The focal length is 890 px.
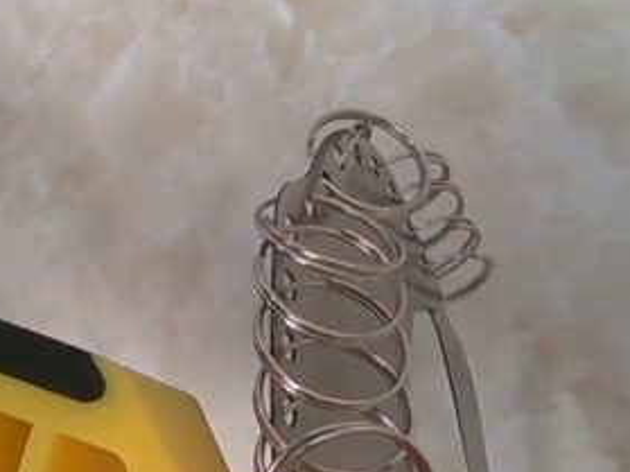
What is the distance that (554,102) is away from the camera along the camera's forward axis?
284 mm

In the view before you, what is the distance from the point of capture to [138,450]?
0.104 metres

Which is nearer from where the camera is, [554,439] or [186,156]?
[554,439]

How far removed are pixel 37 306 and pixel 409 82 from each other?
16.5 cm

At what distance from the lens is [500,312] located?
262 millimetres

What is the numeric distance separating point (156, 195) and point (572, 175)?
0.150 m

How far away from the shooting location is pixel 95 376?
0.105 metres

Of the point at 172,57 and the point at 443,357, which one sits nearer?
the point at 443,357

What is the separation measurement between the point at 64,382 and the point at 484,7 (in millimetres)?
241

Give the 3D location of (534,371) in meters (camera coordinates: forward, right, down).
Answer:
(0.251, 0.059, 0.037)

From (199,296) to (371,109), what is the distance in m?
0.087

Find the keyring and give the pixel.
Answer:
[342,373]

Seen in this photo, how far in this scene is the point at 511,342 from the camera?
25.7 cm

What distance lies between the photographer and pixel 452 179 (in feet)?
0.945

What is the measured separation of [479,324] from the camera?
0.264m

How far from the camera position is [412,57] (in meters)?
0.315

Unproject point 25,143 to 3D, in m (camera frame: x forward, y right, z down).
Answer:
(0.389, -0.129, -0.042)

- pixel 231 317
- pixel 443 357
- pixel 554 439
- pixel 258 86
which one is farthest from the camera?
pixel 258 86
